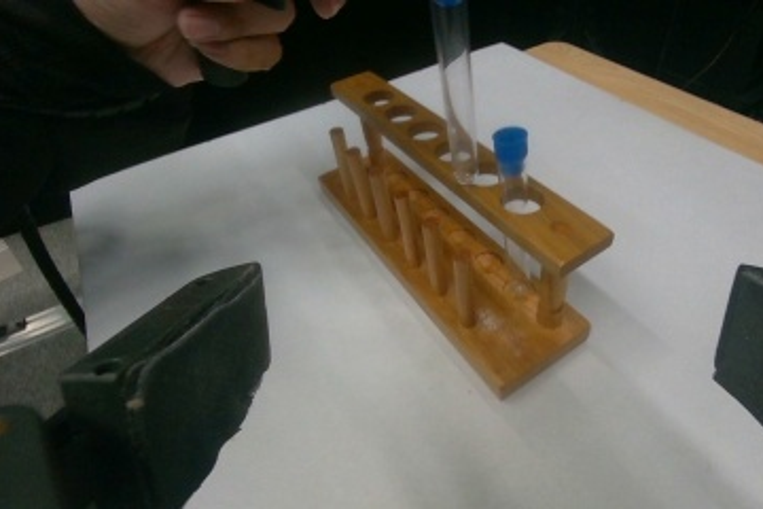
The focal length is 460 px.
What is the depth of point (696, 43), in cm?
132.7
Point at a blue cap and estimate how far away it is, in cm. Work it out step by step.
Pixel: (509, 138)
Endpoints: (509, 128), (509, 174)
Size in the image = 174 - 128 = 46 px
Real size: about 2.2 cm
Distance = focal length * real size / size in the image = 460 * 2.2 / 46 = 22.0 cm
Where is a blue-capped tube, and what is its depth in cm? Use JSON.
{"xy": [456, 30], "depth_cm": 19.4}
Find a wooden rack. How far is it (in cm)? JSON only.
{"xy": [511, 329], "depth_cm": 26.5}
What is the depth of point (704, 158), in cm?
39.2
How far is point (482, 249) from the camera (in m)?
0.313
